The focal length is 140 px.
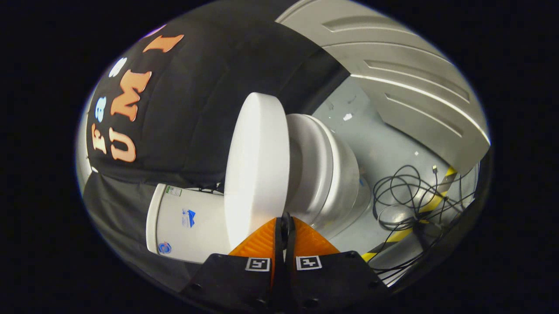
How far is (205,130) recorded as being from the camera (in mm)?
843

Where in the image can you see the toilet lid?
[257,170]

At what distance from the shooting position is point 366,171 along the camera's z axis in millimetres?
543

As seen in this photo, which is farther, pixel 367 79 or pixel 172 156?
pixel 172 156

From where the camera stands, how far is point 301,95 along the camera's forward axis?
88.3 cm

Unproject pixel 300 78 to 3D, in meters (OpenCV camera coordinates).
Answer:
(0.110, -0.637, 0.783)

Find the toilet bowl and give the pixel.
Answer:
(326, 174)

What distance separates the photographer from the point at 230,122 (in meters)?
0.874

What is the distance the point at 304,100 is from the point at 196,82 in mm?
734

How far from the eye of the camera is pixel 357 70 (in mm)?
258

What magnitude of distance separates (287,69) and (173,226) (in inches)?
42.05

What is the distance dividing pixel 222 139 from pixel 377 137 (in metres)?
0.953

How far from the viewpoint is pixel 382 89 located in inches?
10.09

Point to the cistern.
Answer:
(188, 222)

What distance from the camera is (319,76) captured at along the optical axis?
2.605 ft

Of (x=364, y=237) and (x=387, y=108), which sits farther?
(x=364, y=237)

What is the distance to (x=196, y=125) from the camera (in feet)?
2.591

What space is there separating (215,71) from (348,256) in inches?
37.31

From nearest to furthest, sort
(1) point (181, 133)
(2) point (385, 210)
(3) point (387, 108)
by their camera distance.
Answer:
(3) point (387, 108)
(2) point (385, 210)
(1) point (181, 133)

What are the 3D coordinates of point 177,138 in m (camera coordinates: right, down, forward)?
(-0.747, -0.198, 0.789)
